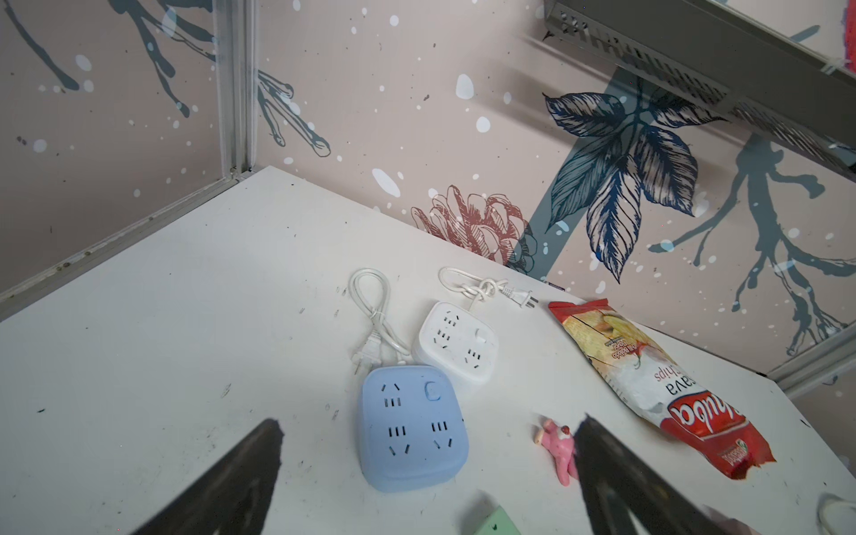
If pixels are streamed from the bottom row upward, does the pink toy at (554, 437) arrive before the power strip at (456, 344)?
a. yes b. no
a. yes
If a horizontal line swept down the image from its top edge, which would it touch first, the power strip at (456, 344) or the pink toy at (554, 437)?
a. the power strip b. the pink toy
a. the power strip
